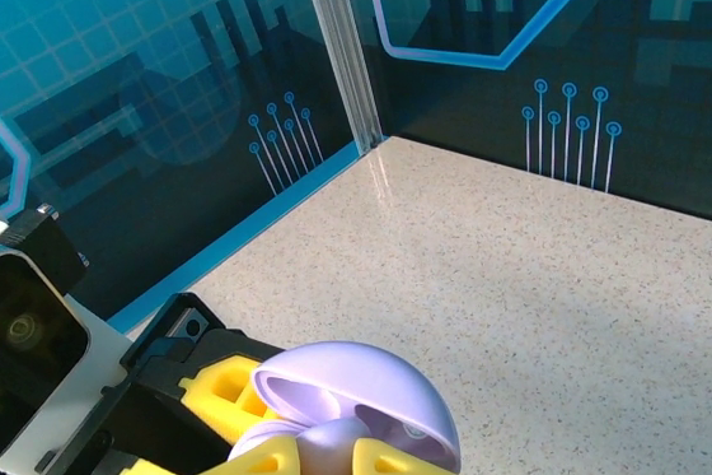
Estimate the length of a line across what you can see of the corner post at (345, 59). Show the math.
Physical size ≈ 5.5 cm
Edge pixels: (331, 63), (363, 55)
Apparent size = √((363 - 331)² + (63 - 55)²) = 33 px
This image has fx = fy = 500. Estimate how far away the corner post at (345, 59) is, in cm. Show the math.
Depth = focal length × physical size / apparent size = 500 × 5.5 / 33 = 83.3 cm
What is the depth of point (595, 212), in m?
0.600
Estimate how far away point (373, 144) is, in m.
0.913
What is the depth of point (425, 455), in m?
0.106
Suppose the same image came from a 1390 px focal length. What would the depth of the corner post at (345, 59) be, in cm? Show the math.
Depth = focal length × physical size / apparent size = 1390 × 5.5 / 33 = 231.7 cm
